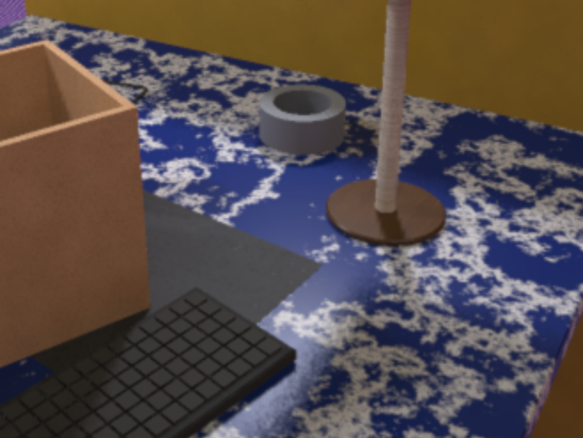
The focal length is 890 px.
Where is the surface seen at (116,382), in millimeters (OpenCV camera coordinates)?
(-151, 140, 779)

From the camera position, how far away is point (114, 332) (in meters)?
0.857

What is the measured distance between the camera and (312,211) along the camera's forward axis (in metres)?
1.046

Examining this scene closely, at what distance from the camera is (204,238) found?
99.4 cm

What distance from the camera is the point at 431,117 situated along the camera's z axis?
4.108 ft

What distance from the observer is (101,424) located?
738 mm

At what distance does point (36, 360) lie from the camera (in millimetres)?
820

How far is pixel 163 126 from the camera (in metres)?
1.216

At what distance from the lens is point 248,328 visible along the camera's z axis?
0.848m

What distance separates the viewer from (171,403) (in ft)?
2.509
